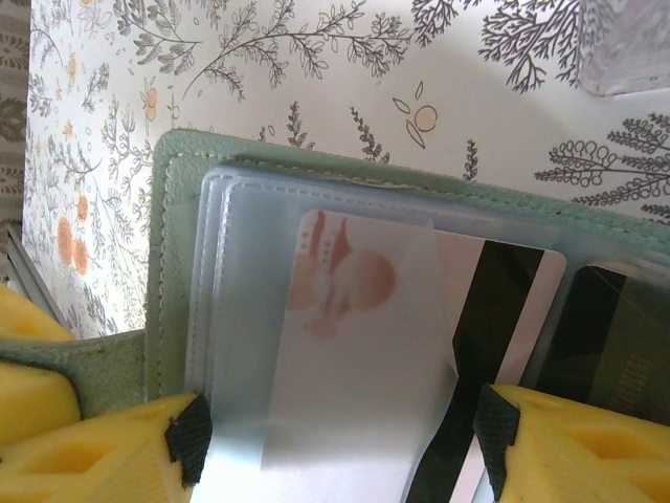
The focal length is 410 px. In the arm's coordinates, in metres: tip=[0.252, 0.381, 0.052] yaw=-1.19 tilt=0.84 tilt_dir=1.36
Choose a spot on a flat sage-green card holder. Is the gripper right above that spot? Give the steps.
Flat sage-green card holder: at (164, 262)
Going straight down, the gripper lands at: (343, 407)
Offset right in the image ≈ -0.014 m
Offset up in the image ≈ 0.034 m
Image right, in the arm's axes = (cos(yaw), sin(yaw)) = (cos(-1.19), sin(-1.19)) = (0.372, -0.928)
Image up, in the arm's axes = (-sin(yaw), cos(yaw)) = (0.928, 0.372)
Move = offset right × image right + offset up × image up = -0.014 × (0.372, -0.928) + 0.034 × (0.928, 0.372) = (0.026, 0.026) m
Goal = tip + move = (0.252, 0.381) + (0.026, 0.026) = (0.278, 0.407) m
Distance to move = √(0.026² + 0.026²) = 0.037 m
Lined up (within 0.02 m)? 0.037 ≥ 0.02, so no
